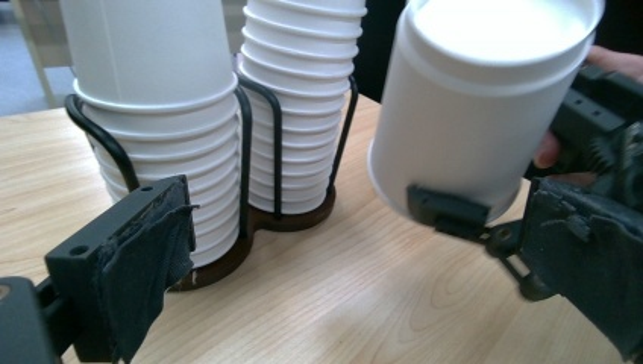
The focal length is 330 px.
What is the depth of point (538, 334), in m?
0.248
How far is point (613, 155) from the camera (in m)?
0.145
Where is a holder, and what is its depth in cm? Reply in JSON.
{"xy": [261, 217], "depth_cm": 29.4}
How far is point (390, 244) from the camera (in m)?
0.305
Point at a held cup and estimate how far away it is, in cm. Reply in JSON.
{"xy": [472, 114], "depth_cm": 13.1}
